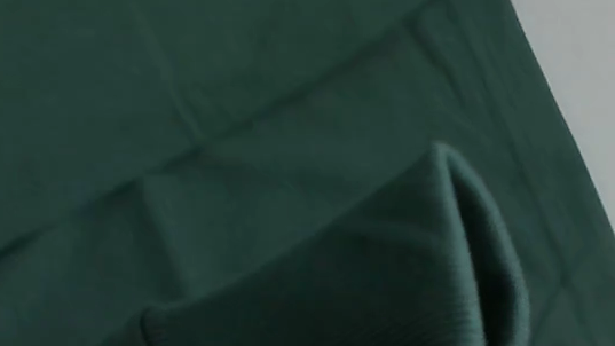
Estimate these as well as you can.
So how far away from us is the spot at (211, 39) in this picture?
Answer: 38.3 cm
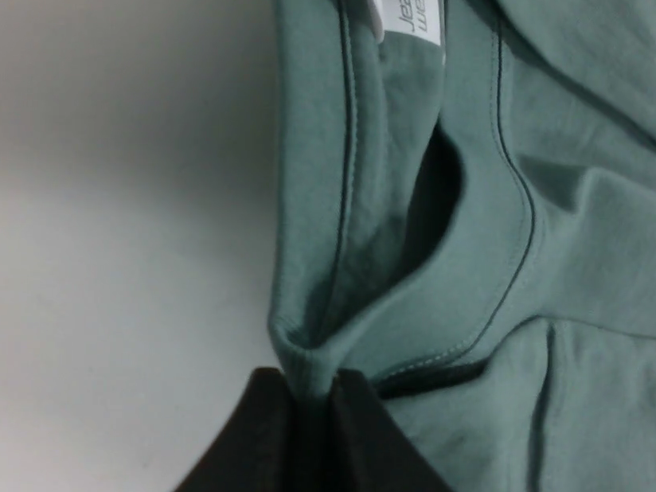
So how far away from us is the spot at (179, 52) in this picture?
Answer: 18.2 cm
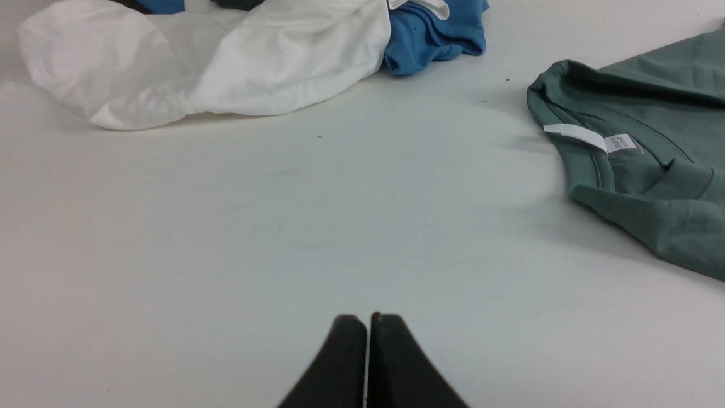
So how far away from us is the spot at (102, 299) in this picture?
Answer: 29.8 cm
